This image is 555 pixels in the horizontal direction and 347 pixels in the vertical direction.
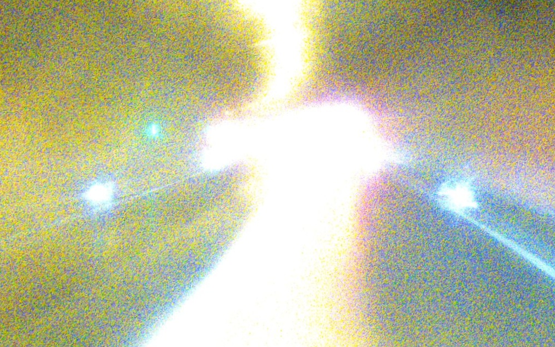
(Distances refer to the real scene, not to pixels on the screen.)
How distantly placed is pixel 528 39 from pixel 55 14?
399 inches

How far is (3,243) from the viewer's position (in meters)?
12.7

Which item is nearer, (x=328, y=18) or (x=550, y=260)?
(x=550, y=260)

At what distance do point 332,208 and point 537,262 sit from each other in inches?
781

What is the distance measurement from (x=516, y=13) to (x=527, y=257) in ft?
27.8

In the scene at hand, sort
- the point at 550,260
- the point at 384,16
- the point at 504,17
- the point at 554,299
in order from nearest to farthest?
the point at 554,299
the point at 550,260
the point at 504,17
the point at 384,16

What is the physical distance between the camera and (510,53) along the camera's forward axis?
1935 cm

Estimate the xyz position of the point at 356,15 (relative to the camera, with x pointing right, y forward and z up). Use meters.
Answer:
(2.51, 28.22, 4.83)

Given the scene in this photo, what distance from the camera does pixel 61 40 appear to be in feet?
65.9

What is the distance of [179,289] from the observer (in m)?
8.28

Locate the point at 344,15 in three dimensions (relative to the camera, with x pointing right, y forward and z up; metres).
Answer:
(2.15, 28.21, 4.83)

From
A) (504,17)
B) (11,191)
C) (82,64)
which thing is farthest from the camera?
(82,64)

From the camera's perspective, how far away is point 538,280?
9287 mm

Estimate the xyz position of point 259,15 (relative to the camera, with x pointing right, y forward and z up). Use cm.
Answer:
(-56, 2870, 487)

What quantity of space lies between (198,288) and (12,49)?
11.2m

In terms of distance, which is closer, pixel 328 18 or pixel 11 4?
pixel 11 4

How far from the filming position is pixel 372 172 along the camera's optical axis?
99.0ft

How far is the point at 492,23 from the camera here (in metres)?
19.9

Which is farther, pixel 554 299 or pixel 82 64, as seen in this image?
pixel 82 64

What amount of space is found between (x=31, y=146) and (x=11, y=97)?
1.16m

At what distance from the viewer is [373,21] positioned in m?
28.3

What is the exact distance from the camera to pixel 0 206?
54.1ft

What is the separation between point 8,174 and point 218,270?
8.67m
